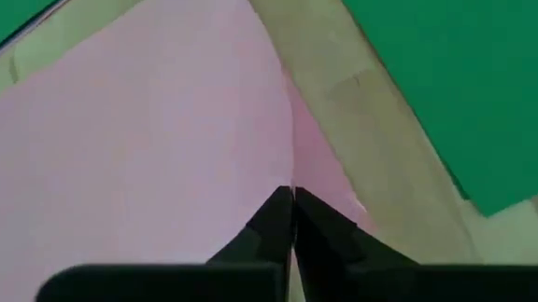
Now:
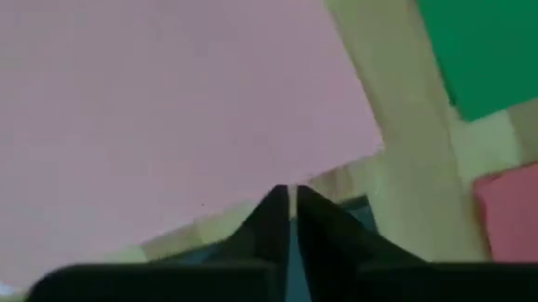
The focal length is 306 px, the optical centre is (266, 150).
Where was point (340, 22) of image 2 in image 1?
[335, 131]
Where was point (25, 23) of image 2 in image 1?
[57, 160]
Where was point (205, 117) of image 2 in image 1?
[216, 233]
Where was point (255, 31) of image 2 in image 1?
[256, 147]
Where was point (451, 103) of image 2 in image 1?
[464, 198]
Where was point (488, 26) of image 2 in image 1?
[482, 119]
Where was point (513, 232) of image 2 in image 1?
out of view
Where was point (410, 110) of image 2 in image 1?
[419, 209]
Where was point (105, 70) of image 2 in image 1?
[123, 195]
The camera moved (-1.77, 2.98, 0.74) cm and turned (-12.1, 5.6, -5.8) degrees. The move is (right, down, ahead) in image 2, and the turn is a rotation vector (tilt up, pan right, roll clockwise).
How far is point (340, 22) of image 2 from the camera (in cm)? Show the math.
Match in image 1: (335, 131)
Lens distortion: small
With the camera's turn undone = (335, 131) rotated by (12.1, -5.6, 5.8) degrees = (311, 71)
Parallax in y = 71 - 22 = 49 px
Pixels from centre = 71 - 150 = -79 px
Depth = (focal length * move down - pixels from centre * move ahead) / parallax = (306 * 2.98 - (-79) * 0.74) / 49 = (911.88 - (-58.46)) / 49 = 970.34 / 49 = 19.8 cm
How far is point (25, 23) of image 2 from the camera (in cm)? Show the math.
Match in image 1: (57, 160)
Lens distortion: small
With the camera's turn undone = (57, 160) rotated by (12.1, -5.6, 5.8) degrees = (7, 68)
Parallax in y = 68 - 23 = 45 px
Pixels from centre = 68 - 150 = -82 px
Depth = (focal length * move down - pixels from centre * move ahead) / parallax = (306 * 2.98 - (-82) * 0.74) / 45 = (911.88 - (-60.68)) / 45 = 972.56 / 45 = 21.6 cm
